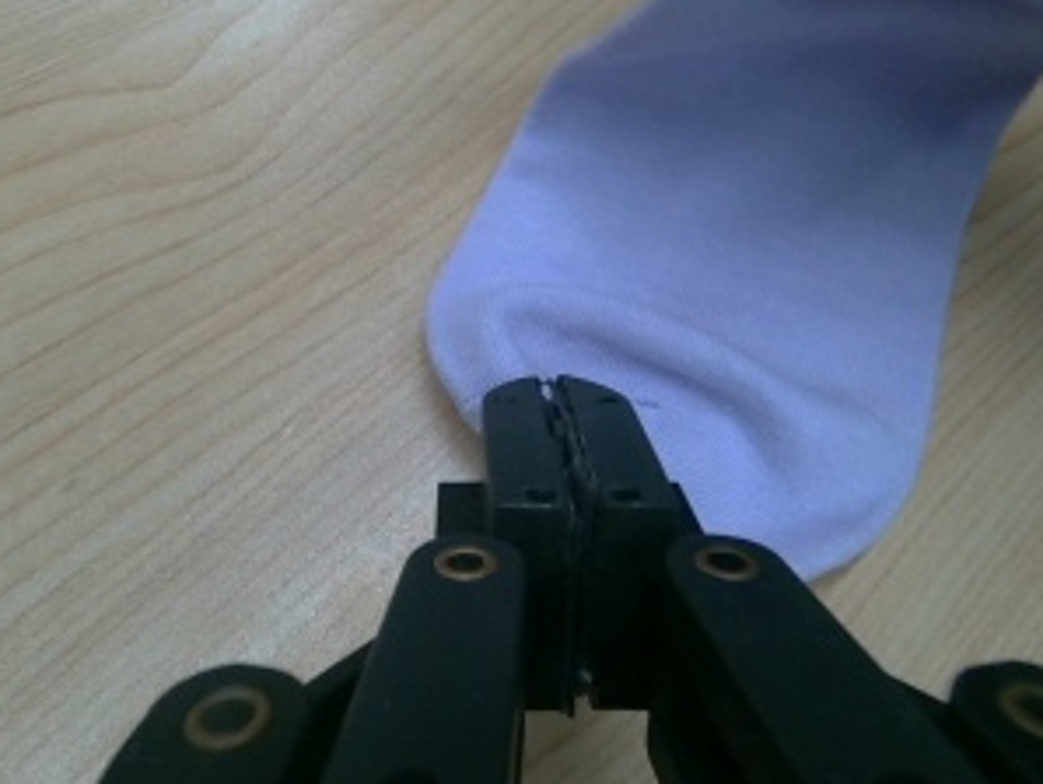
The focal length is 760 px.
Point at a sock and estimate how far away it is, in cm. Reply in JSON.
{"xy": [701, 257], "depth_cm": 12.3}
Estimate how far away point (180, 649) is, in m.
0.102
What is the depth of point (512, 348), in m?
0.107
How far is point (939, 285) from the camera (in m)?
0.136
